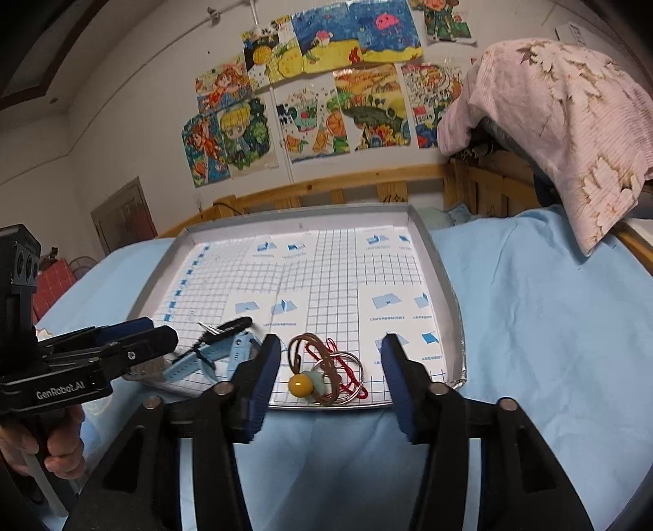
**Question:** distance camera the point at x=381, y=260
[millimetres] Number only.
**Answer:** 284

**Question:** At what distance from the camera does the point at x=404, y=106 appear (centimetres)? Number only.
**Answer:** 79.2

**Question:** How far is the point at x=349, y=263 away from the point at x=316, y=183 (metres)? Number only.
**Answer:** 0.799

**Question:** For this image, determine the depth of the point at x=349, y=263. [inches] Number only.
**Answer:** 11.3

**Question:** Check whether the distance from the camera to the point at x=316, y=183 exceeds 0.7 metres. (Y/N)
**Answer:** Y

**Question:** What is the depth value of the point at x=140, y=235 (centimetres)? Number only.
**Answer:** 138.5

